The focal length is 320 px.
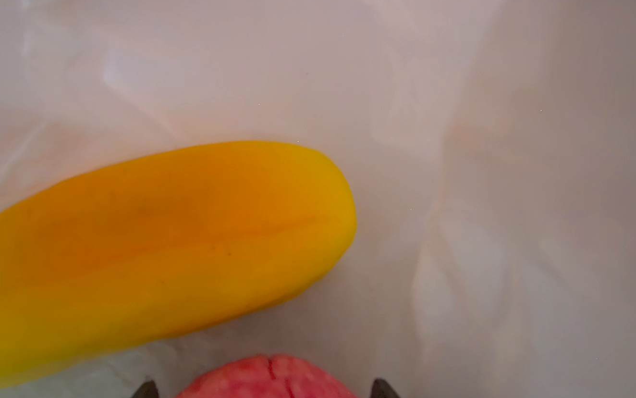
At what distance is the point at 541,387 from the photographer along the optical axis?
134 millimetres

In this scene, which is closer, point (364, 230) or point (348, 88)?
point (364, 230)

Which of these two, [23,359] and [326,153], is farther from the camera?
[326,153]

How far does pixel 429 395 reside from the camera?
12.5 cm

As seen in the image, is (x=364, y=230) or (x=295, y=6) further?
(x=295, y=6)

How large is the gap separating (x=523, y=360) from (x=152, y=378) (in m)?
0.139

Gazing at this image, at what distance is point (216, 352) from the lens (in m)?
0.111

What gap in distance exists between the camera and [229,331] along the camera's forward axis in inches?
4.53

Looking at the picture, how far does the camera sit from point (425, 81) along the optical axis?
187 mm

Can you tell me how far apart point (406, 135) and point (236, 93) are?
0.085m

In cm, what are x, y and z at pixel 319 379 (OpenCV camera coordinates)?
(0.0, 4.0, 7.5)

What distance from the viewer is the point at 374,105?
0.173 m

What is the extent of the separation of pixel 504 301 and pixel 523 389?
0.030 meters

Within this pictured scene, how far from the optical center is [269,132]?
15.2cm

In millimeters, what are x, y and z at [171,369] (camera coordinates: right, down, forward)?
(-52, 56, 105)

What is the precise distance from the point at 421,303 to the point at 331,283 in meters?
0.037

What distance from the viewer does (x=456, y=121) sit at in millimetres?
181

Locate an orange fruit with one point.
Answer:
(144,263)
